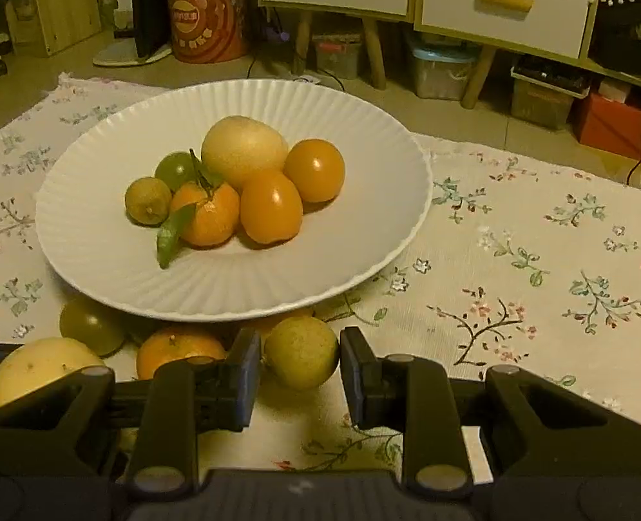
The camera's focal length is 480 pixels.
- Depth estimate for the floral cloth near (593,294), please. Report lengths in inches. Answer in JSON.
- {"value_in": 9.2}
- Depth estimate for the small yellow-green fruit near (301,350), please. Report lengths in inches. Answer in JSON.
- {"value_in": 5.8}
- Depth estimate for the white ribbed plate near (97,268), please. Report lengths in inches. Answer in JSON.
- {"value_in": 7.9}
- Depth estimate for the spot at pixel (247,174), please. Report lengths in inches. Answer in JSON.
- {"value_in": 10.0}
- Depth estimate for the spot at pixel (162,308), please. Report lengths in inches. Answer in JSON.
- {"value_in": 7.0}
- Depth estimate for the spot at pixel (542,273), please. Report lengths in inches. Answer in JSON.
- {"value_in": 9.6}
